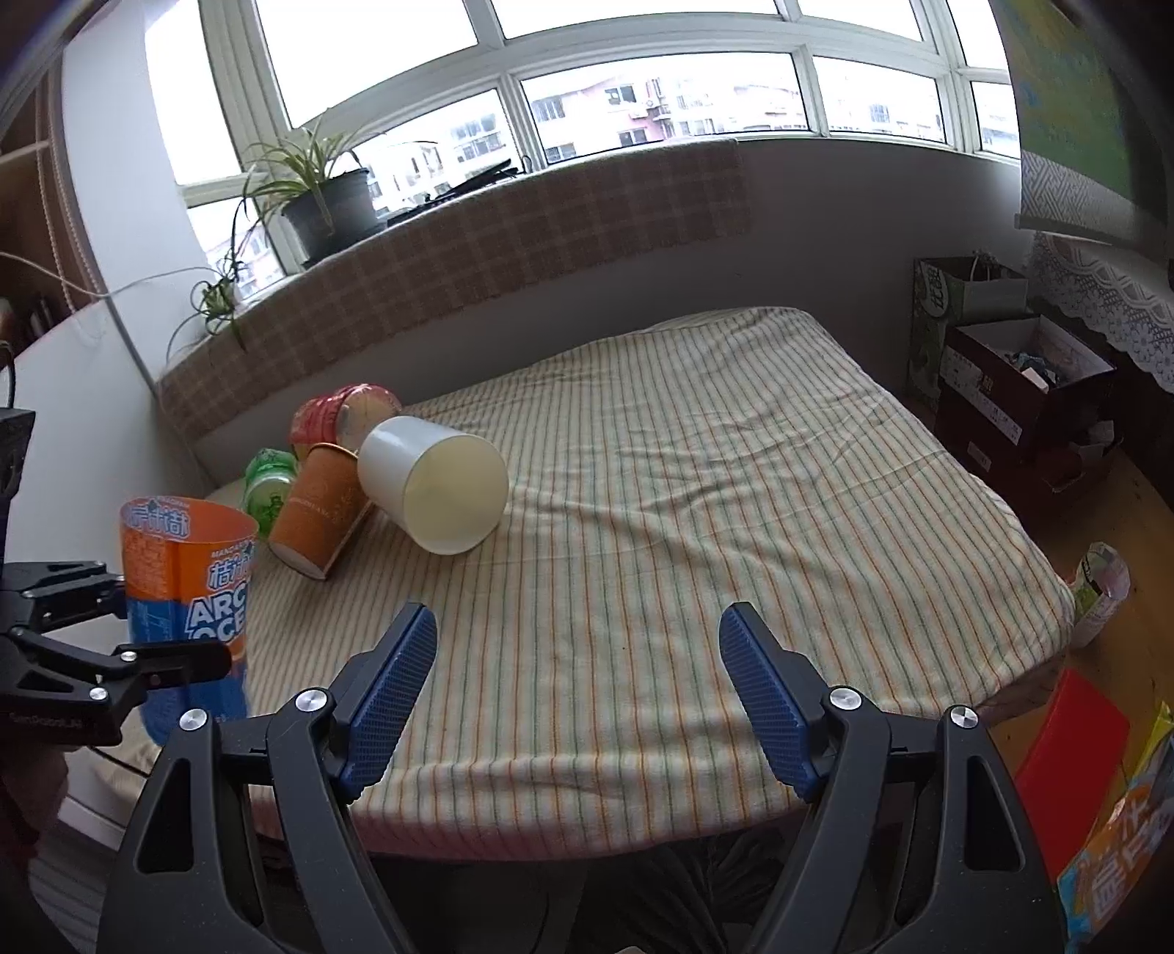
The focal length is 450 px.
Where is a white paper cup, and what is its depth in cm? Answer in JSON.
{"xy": [442, 481], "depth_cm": 24.3}
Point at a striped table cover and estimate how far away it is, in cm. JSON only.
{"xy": [695, 465], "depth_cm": 26.6}
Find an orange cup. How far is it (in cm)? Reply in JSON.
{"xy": [323, 508], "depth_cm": 27.2}
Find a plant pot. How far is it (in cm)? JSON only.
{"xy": [348, 197], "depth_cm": 48.2}
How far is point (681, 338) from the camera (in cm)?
39.1
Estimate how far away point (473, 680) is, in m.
0.201
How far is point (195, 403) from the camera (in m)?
0.511
